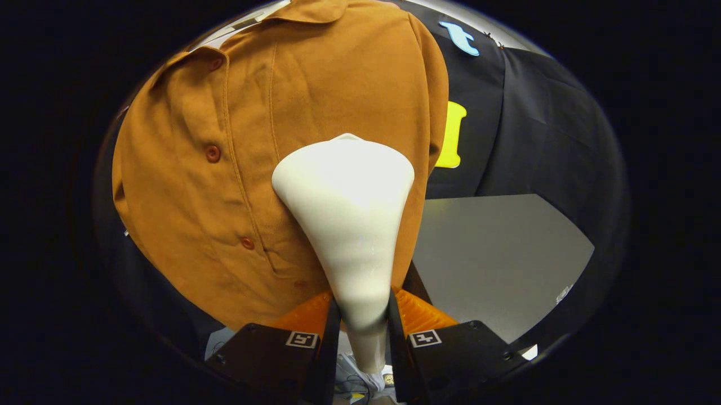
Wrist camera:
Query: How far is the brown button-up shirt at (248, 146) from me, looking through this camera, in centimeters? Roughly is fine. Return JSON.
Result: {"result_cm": 11}
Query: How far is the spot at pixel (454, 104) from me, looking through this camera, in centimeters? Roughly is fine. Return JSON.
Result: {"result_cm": 52}
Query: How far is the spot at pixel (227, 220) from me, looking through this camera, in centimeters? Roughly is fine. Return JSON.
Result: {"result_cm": 13}
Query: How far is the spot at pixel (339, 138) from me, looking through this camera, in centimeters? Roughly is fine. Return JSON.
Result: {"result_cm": 12}
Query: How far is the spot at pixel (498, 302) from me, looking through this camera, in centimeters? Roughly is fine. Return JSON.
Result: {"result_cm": 14}
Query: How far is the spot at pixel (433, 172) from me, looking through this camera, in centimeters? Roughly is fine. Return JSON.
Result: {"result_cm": 70}
